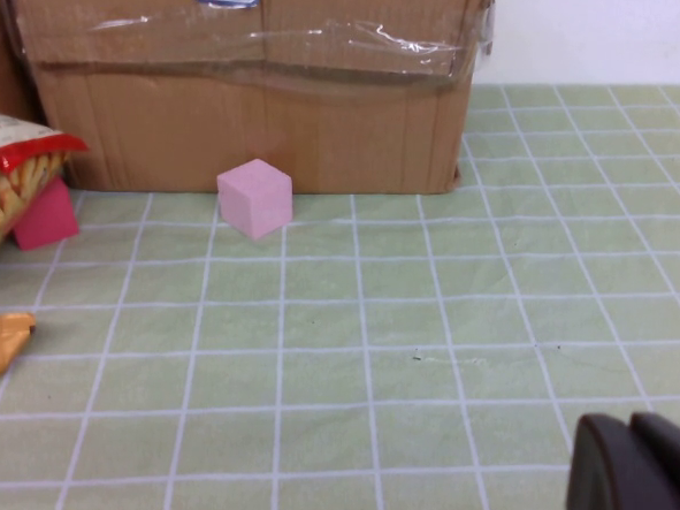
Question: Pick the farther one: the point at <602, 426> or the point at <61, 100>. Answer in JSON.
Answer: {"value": "point at <61, 100>"}

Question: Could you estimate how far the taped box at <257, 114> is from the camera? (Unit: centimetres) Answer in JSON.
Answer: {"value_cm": 47.0}

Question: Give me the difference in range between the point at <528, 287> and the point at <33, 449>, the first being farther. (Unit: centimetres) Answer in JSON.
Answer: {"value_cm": 9.6}

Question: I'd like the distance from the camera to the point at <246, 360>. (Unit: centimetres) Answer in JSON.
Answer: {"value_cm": 39.2}

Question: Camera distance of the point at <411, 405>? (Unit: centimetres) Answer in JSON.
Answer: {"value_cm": 36.9}

